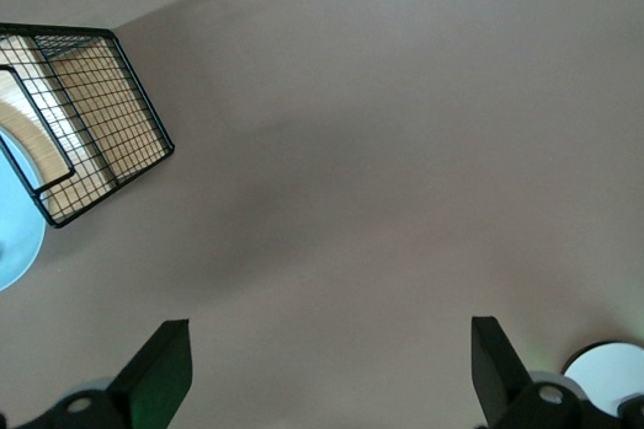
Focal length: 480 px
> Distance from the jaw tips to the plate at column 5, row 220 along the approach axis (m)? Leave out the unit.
0.264
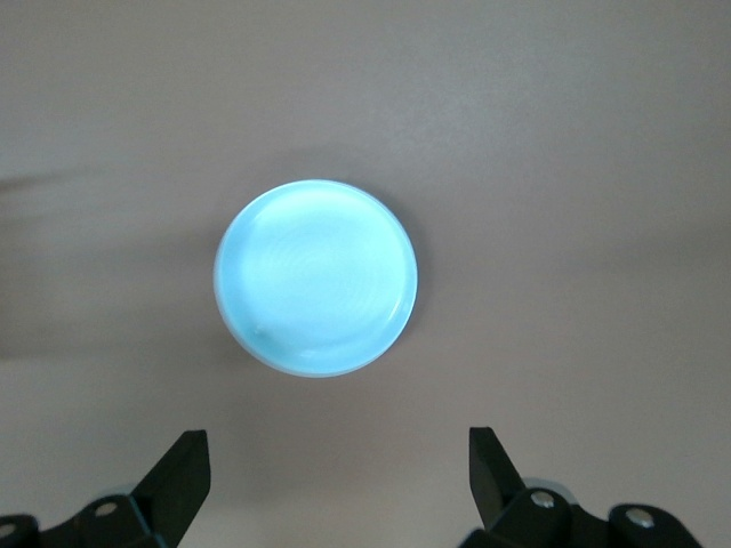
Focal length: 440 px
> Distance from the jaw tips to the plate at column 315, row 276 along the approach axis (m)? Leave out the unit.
0.264
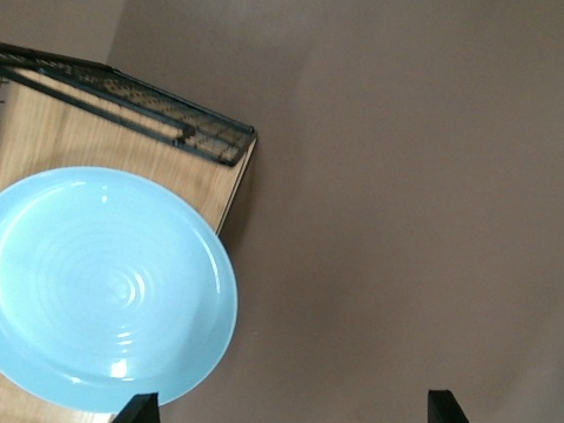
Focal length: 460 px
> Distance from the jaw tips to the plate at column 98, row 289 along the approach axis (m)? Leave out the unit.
0.167
